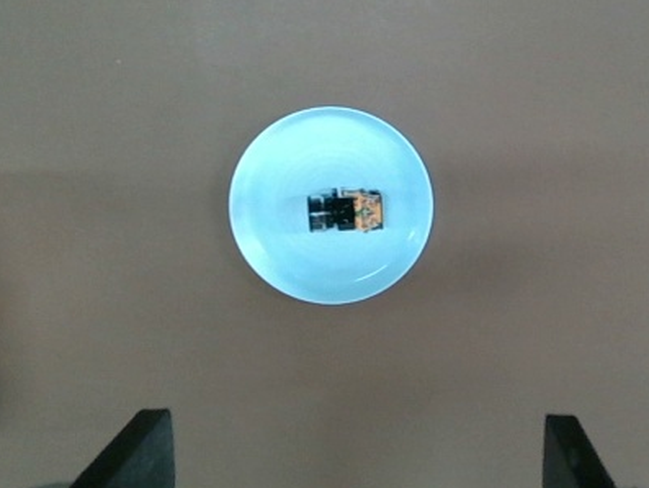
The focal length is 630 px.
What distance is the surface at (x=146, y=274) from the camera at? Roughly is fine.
0.63 m
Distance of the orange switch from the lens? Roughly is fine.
0.58 m
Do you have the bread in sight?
no
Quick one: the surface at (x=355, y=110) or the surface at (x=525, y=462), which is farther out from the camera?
the surface at (x=525, y=462)
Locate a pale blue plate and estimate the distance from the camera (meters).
(x=273, y=251), 0.61 m
